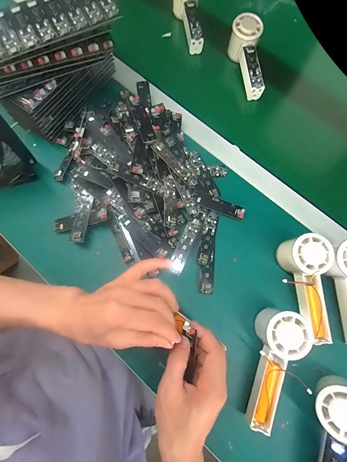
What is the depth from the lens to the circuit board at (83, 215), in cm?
37.2
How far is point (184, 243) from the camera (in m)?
0.366
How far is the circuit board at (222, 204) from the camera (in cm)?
39.8
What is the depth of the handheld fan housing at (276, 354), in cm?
32.0
